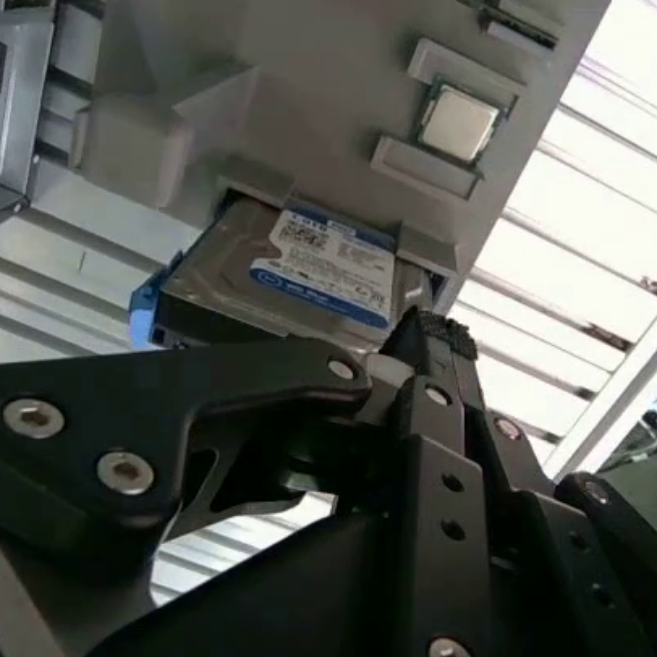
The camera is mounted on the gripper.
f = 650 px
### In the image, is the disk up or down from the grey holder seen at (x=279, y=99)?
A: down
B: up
A: down

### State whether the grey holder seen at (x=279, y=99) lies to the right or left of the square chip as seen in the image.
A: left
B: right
A: left

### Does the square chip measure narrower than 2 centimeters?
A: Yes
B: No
B: No

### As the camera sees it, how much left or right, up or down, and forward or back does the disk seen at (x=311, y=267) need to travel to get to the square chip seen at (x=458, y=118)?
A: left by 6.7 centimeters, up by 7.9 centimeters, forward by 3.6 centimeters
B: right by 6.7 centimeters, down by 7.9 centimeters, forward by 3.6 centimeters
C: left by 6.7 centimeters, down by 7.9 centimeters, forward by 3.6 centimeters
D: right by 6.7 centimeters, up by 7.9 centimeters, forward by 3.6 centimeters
D: right by 6.7 centimeters, up by 7.9 centimeters, forward by 3.6 centimeters

